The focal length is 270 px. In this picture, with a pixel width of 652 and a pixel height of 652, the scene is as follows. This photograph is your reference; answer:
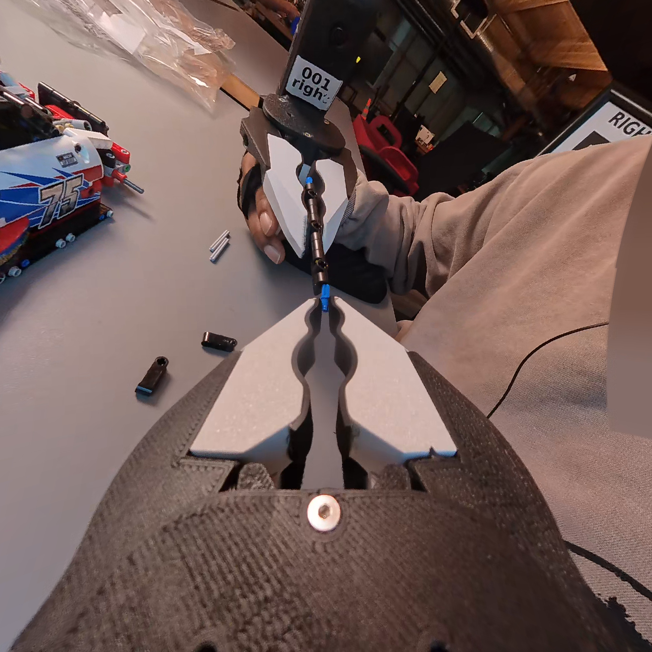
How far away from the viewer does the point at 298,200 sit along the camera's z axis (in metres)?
0.179

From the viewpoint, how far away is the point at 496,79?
4.568 meters

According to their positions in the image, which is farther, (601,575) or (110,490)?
(601,575)

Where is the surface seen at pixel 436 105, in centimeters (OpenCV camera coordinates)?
(190.7, -381.6, 473.3)

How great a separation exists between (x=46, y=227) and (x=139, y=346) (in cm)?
9.1

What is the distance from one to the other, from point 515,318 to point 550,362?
4.9cm

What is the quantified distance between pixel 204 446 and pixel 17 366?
13.3cm

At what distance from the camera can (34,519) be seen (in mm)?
106

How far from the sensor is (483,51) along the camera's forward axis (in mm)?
4353

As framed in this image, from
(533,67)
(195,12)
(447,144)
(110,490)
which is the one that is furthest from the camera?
(533,67)

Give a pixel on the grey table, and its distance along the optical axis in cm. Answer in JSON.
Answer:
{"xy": [106, 300], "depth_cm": 17.1}

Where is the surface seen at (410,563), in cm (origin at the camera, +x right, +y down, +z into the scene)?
(1.4, 3.8, 4.4)

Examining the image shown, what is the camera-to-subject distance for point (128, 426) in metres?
0.140

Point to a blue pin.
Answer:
(325,295)

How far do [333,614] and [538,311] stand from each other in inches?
9.76

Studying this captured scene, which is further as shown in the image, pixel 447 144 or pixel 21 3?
pixel 447 144

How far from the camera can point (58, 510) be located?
0.364 ft

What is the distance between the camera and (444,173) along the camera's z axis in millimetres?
1141

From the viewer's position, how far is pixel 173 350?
177mm
